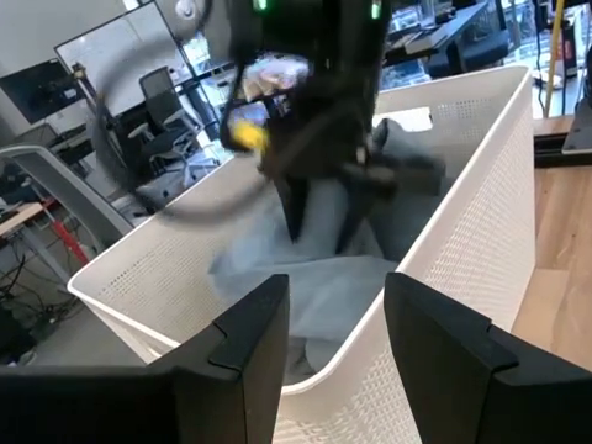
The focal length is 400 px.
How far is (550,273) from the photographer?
46.6 cm

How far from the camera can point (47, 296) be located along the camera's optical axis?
7.945 ft

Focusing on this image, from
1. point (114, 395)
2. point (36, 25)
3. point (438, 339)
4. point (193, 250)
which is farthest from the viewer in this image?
point (36, 25)

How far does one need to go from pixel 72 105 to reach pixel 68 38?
1531 millimetres

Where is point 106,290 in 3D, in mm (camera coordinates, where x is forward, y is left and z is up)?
(332, 158, -57)

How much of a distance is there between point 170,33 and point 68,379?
4.197 m

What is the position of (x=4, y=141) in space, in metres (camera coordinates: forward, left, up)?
(3.892, 2.859, 0.791)

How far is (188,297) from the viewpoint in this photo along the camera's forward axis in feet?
1.286

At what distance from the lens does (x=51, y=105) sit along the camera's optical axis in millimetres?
2398

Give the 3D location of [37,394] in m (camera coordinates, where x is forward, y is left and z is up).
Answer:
(0.036, 0.023, -0.016)

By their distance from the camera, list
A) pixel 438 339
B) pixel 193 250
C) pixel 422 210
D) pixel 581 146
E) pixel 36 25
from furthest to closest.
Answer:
pixel 36 25
pixel 581 146
pixel 193 250
pixel 422 210
pixel 438 339

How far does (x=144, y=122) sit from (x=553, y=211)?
3261mm

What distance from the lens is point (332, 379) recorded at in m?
0.166

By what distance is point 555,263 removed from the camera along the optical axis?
0.477 m

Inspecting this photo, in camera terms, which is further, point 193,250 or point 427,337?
point 193,250

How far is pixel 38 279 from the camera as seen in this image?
2383 mm

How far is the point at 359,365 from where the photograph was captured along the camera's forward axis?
0.179 m

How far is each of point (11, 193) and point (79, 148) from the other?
500mm

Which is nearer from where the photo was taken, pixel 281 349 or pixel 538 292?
pixel 281 349

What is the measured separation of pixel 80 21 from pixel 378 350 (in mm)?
4355

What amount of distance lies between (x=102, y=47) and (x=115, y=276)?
12.294ft

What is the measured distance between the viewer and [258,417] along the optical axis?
6.9cm
